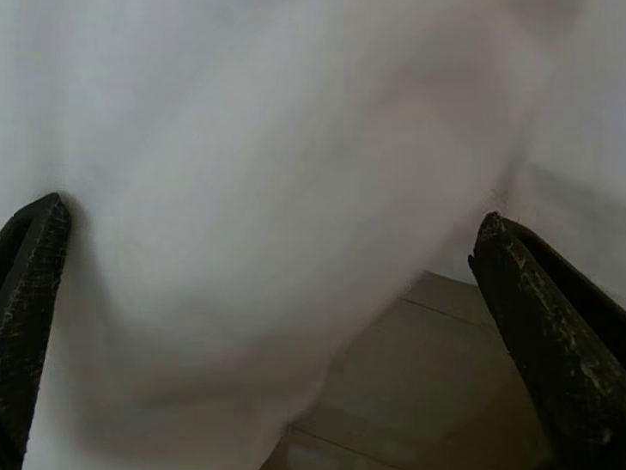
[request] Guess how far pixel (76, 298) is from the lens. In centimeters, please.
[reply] That's 14.6 centimeters.
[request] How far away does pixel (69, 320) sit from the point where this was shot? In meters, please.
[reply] Approximately 0.145 meters.
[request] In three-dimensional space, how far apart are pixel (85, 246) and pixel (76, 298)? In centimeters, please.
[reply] Somewhere around 1.5 centimeters.
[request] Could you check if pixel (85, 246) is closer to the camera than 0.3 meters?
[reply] Yes
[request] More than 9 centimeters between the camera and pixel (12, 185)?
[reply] Yes
